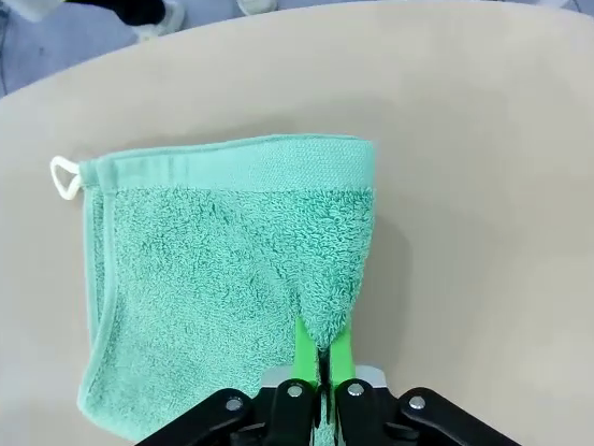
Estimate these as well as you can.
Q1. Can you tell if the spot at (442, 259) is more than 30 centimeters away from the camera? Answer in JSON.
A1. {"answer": false}

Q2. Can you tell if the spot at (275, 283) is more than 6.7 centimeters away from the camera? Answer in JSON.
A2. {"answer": true}

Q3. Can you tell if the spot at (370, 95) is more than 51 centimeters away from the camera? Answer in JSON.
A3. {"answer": false}

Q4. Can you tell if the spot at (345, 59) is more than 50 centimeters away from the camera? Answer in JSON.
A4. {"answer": false}

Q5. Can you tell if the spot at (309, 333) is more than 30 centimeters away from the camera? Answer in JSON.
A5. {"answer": false}

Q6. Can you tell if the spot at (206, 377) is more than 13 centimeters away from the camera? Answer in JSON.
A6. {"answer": true}

